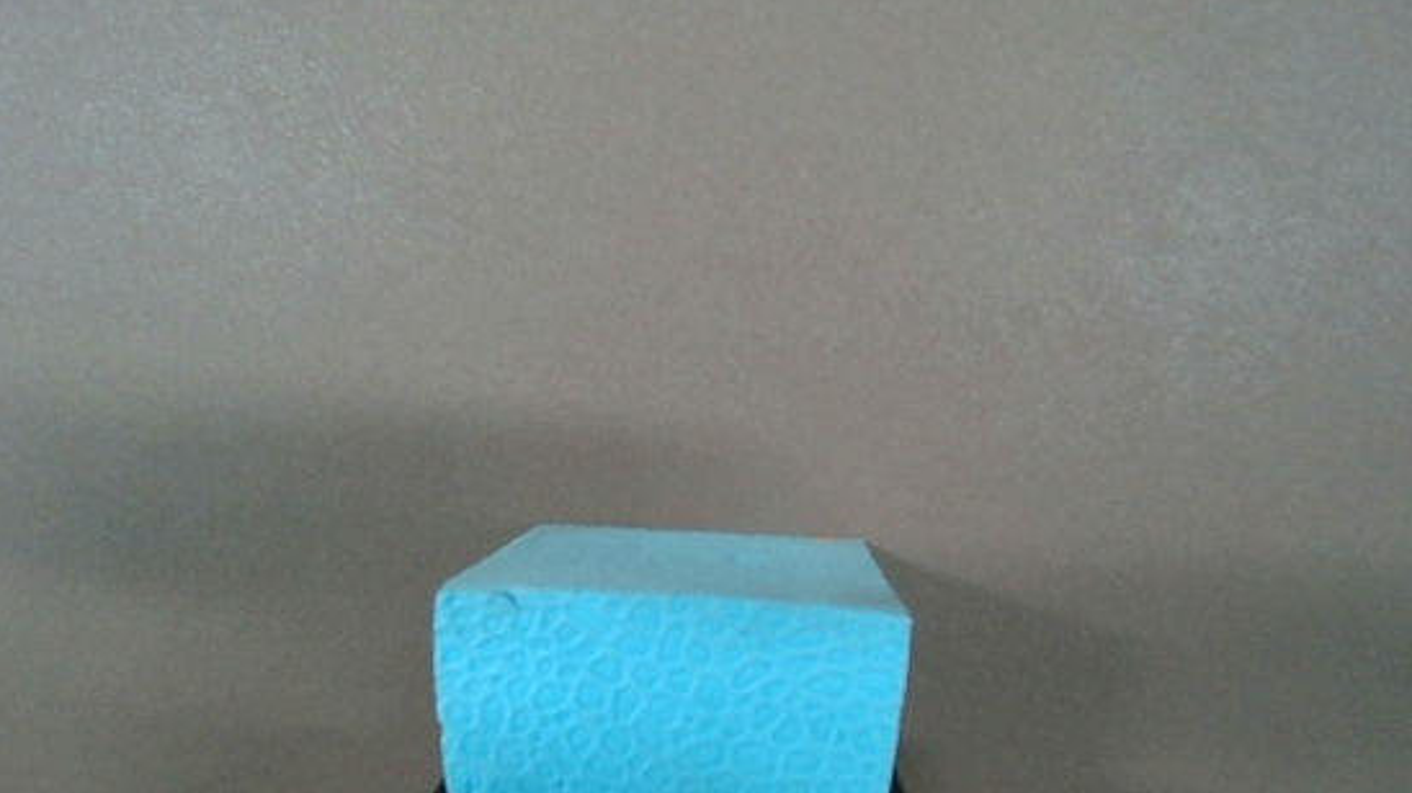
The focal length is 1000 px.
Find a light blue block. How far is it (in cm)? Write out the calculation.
Pixel: (668, 706)
Edge pixels: (449, 785), (887, 785)
Apparent span = 887 - 449 = 438 px
Physical span ≈ 5.3 cm
Distance from the camera = focal length * physical span / apparent span = 1000 * 5.3 / 438 = 12.1 cm
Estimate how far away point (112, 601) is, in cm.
18.6
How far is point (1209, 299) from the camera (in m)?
0.168
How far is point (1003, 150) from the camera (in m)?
0.169
